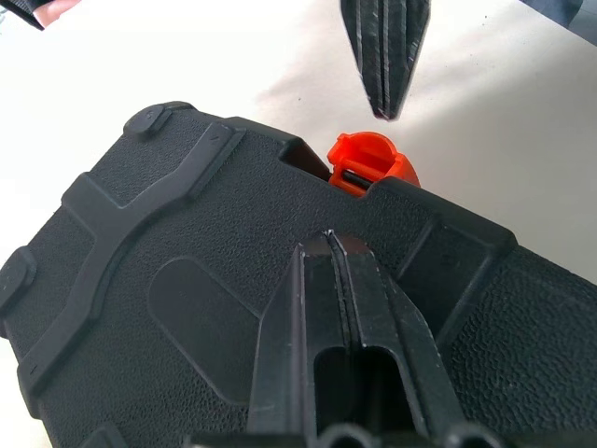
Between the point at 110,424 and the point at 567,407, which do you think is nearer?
the point at 567,407

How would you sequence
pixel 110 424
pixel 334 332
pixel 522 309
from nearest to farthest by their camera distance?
pixel 334 332, pixel 522 309, pixel 110 424

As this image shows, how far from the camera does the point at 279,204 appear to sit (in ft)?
0.384

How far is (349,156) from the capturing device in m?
0.120

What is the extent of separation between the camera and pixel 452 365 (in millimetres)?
83

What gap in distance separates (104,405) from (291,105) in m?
0.185

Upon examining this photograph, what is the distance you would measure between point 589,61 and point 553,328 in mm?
153

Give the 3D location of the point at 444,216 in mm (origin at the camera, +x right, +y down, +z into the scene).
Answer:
(38, -3, 95)

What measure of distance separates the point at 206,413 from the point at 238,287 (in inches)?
1.38

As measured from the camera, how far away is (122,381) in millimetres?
116

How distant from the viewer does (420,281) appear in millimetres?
92

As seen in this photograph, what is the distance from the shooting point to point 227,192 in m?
0.129

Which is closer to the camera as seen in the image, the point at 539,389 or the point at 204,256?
the point at 539,389

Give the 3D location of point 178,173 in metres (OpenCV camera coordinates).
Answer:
(-0.046, -0.020, 0.140)

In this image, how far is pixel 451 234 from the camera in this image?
90mm

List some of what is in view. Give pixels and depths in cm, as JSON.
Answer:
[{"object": "latch", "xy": [371, 167], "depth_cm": 12.3}]

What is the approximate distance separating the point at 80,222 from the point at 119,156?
1.32 inches

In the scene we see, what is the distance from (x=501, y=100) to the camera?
0.175m
